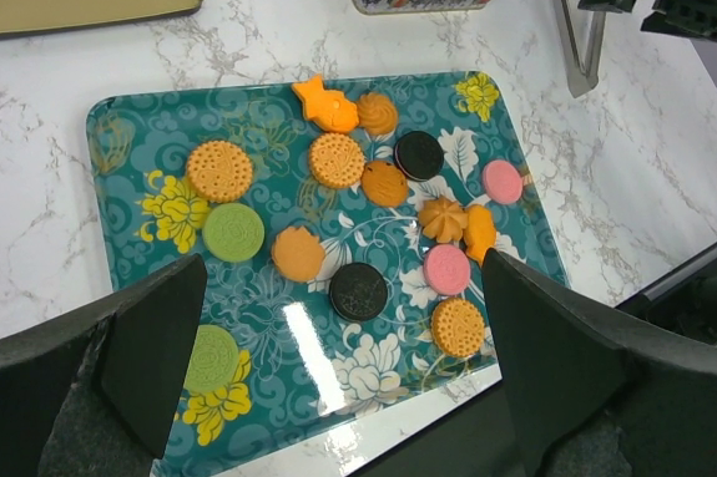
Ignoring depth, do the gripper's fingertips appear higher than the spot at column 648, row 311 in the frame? Yes.
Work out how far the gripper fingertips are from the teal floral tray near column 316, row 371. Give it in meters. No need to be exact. The separation between the fingertips and the teal floral tray near column 316, row 371 measures 0.23 meters.
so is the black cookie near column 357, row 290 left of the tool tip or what No
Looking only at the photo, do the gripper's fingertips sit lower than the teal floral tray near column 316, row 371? No.
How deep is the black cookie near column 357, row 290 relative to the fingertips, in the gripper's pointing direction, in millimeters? Ignoring sideways offset, the black cookie near column 357, row 290 is ahead of the fingertips along the approach axis by 105 millimeters.
